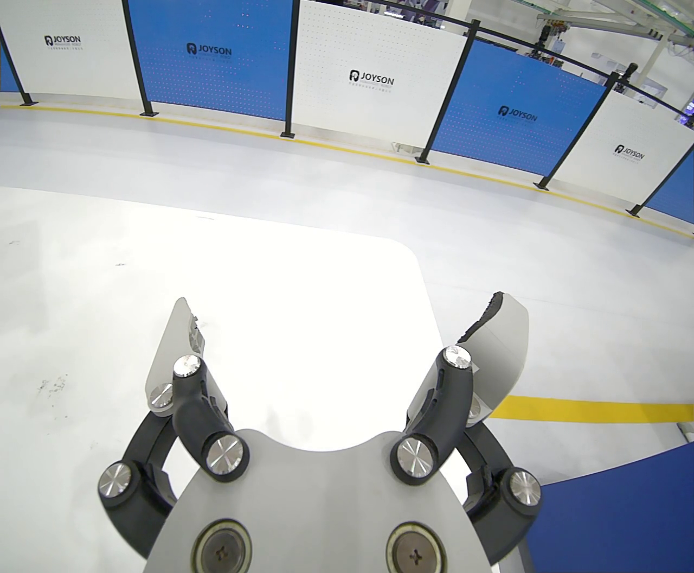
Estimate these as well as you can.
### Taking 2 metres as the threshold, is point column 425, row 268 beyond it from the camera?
no

